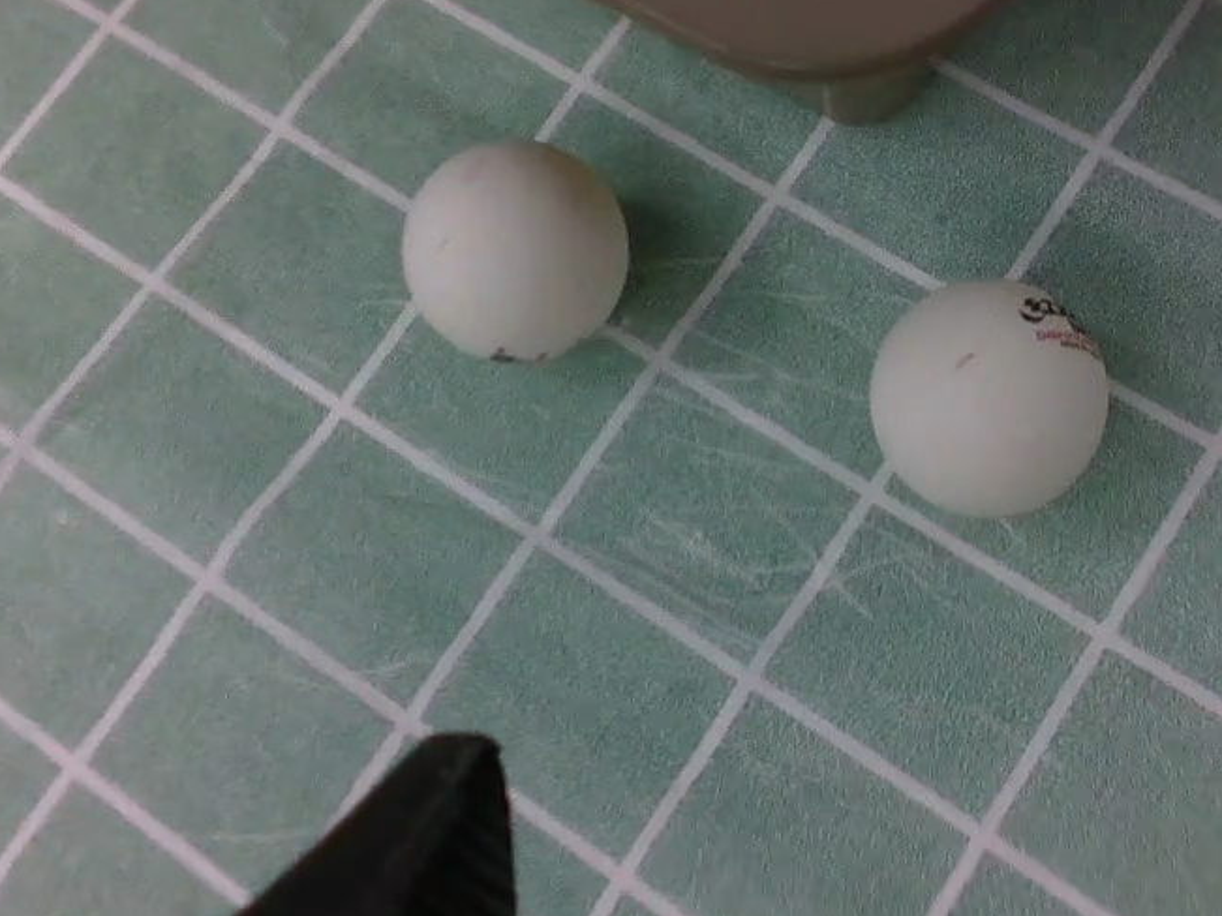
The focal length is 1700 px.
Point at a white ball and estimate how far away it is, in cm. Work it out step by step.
Pixel: (988, 389)
Edges: (910, 312), (1065, 488)
Size in the image = √((1065 - 910)² + (488 - 312)²) = 235 px
True size ≈ 3.5 cm
Distance from the camera = focal length · true size / size in the image = 1700 · 3.5 / 235 = 25.3 cm
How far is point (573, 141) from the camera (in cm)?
30.1
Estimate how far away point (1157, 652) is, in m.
0.262
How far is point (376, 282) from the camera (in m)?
0.300
